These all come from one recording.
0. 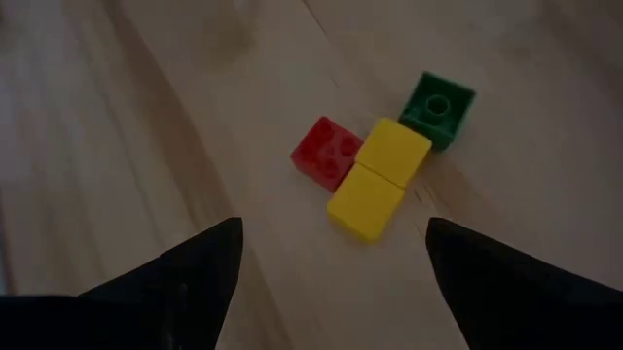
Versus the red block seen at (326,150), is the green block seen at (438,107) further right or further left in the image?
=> right
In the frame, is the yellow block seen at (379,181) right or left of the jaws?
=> right
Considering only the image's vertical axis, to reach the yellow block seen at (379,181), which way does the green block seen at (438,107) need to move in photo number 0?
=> down
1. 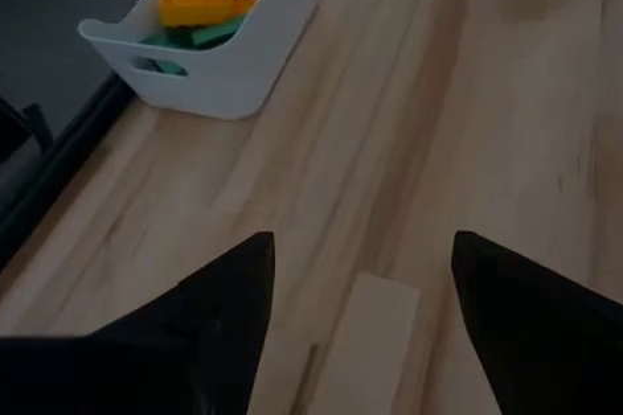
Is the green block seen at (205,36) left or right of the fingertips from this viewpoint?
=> left
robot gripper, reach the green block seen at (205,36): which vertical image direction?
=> up
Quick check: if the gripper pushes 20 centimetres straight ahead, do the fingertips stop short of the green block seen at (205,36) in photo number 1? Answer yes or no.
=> yes
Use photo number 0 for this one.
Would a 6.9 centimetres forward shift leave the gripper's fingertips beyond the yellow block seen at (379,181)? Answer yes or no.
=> yes
